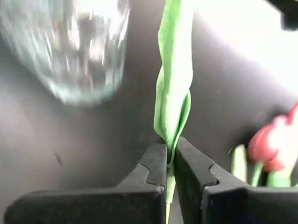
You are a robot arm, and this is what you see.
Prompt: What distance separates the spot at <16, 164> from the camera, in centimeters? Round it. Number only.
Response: 15

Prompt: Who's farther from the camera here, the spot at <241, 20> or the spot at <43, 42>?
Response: spot at <241, 20>

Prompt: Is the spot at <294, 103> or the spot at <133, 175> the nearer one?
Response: spot at <133, 175>

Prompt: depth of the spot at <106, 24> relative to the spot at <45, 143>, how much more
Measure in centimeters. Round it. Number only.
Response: 3

